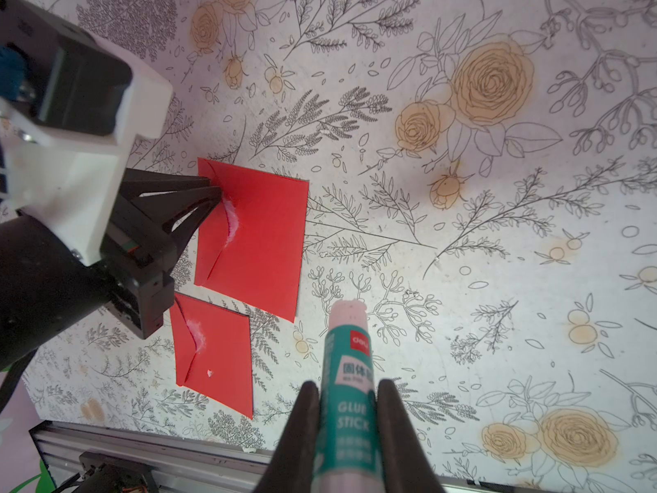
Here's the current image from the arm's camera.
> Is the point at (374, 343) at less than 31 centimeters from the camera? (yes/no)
Yes.
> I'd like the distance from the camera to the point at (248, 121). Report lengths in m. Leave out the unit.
0.205
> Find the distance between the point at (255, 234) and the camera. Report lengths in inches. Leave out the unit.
9.0
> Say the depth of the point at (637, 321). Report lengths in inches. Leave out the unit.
5.4
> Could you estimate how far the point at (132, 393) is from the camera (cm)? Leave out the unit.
35.6
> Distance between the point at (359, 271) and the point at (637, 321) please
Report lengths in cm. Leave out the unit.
15.7
